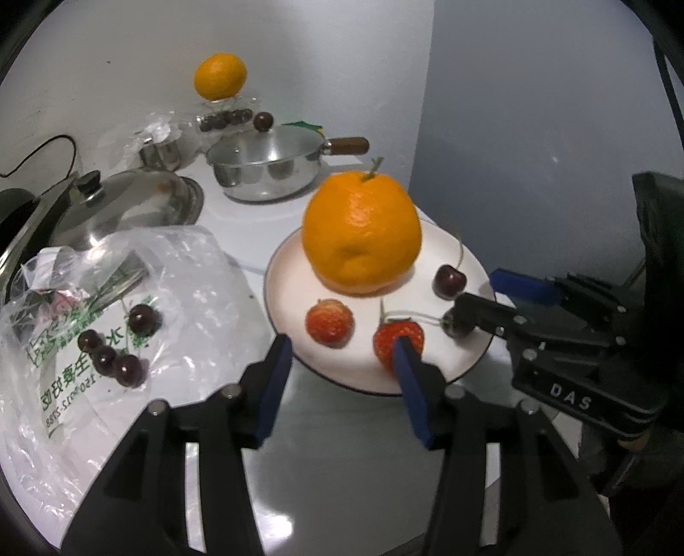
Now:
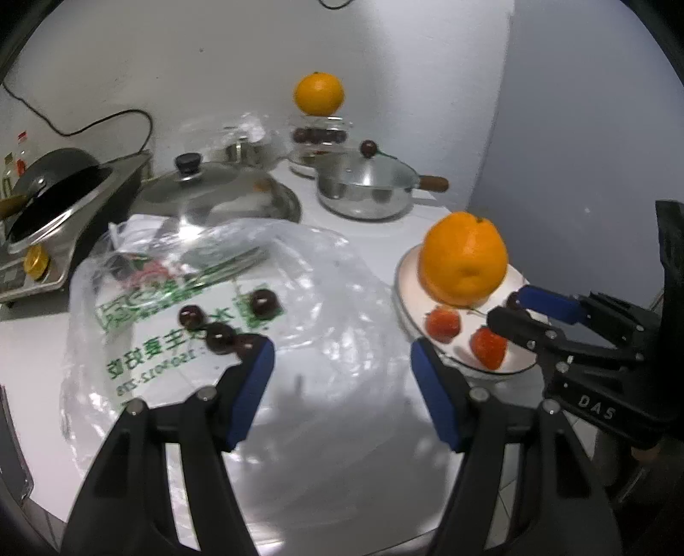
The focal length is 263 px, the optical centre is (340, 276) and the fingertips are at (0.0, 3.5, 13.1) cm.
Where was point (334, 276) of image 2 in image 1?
[195, 280]
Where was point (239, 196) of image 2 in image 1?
[144, 200]
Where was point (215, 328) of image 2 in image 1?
[102, 352]
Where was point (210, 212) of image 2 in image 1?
[119, 222]
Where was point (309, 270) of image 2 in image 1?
[172, 276]
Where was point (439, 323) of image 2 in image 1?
[316, 320]
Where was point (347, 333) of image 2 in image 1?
[208, 344]
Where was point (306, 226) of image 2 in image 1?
[171, 229]
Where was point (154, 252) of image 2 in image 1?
[54, 284]
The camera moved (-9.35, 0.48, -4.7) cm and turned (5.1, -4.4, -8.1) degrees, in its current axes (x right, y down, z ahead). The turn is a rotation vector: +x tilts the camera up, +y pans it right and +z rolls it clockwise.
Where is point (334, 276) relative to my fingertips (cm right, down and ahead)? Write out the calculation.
Match in image 1: (195, 280)
Lens distortion: too large to triangulate
Estimated depth ≈ 22.0 cm
Right of the camera = (x − centre x) × depth / focal length = (334 − 340) × 22.0 / 263 = -0.5 cm
Down from the camera = (y − centre y) × depth / focal length = (276 − 276) × 22.0 / 263 = 0.0 cm
Offset = (right, down, depth) − fingertips = (-0.5, 0.0, 22.0) − (0.0, 3.5, 13.1) = (-0.5, -3.5, 8.9) cm
Between the fingers? no
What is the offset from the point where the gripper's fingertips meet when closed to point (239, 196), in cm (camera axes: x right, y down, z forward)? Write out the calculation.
Match in image 1: (144, 200)
Lens distortion: too large to triangulate
Estimated depth ≈ 31.3 cm
Right of the camera ≈ -13.2 cm
Down from the camera ≈ -10.5 cm
Offset = (right, down, depth) − fingertips = (-13.2, -10.5, 31.3) − (0.0, 3.5, 13.1) = (-13.2, -14.0, 18.2) cm
Between the fingers? no
